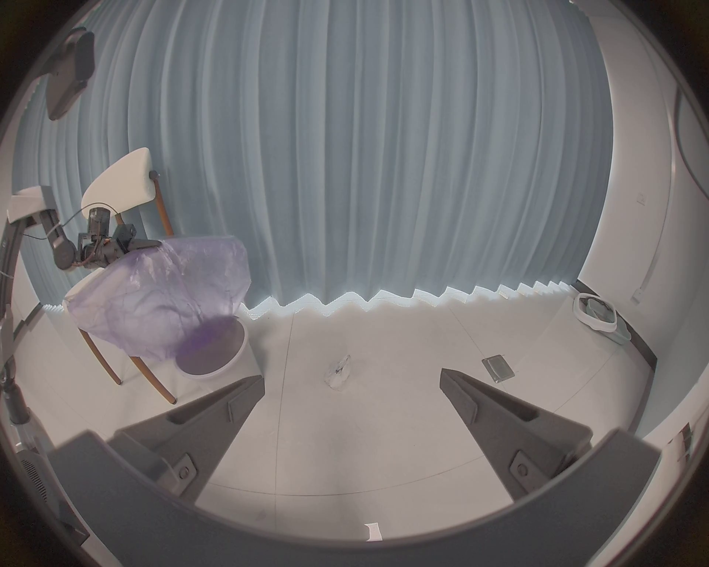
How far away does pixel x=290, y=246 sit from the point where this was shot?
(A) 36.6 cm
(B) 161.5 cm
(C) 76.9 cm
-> (C)
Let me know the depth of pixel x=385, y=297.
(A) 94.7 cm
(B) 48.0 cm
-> (A)
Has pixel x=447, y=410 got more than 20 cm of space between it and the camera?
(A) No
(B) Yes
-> (B)
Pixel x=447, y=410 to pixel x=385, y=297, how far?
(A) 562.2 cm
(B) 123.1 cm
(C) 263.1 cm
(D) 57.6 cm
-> (D)
